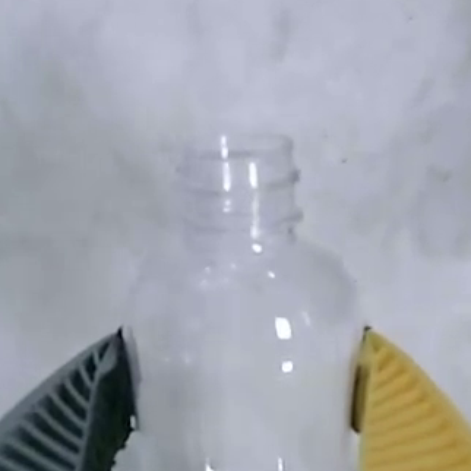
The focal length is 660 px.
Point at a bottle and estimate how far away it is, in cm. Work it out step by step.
Location: (245, 326)
Opposite edges: (138, 366), (351, 366)
Apparent size = 351 - 138 = 213 px
Real size ≈ 3.9 cm
Depth = focal length × real size / apparent size = 660 × 3.9 / 213 = 12.1 cm
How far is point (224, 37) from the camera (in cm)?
17.3
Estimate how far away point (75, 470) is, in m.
0.09
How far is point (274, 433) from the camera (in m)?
0.12
